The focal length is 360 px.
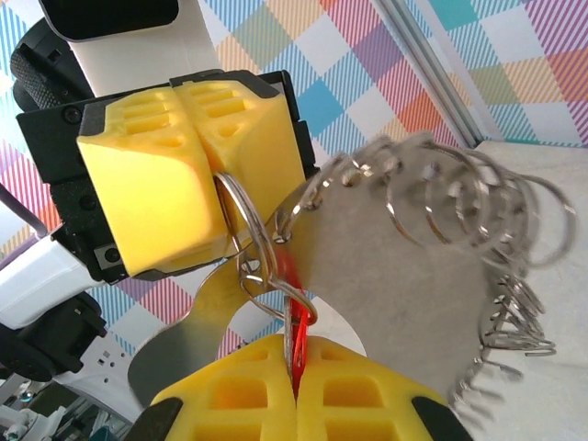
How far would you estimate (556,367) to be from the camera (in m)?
0.393

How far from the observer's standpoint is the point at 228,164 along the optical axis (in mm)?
66

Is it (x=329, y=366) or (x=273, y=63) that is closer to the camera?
(x=329, y=366)

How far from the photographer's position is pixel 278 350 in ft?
0.268

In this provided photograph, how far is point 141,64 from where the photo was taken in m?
0.133

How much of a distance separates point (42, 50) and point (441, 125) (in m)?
0.829

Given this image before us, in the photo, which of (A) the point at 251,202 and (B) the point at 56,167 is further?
(B) the point at 56,167

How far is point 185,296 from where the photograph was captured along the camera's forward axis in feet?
2.627

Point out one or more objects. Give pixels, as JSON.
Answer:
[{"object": "keys", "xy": [293, 312]}]

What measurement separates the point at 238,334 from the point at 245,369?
0.830 metres

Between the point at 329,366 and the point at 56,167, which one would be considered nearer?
the point at 329,366

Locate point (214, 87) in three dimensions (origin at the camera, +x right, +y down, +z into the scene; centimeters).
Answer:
(-2.3, -4.1, 10.9)

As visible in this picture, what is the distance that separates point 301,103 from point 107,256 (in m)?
0.665

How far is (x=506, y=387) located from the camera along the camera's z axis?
16.17 inches

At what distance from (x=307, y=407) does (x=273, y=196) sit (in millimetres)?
43

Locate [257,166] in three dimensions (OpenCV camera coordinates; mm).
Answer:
(-7, -11, 75)

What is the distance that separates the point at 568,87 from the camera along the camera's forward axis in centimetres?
56.2

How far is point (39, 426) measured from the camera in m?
1.188
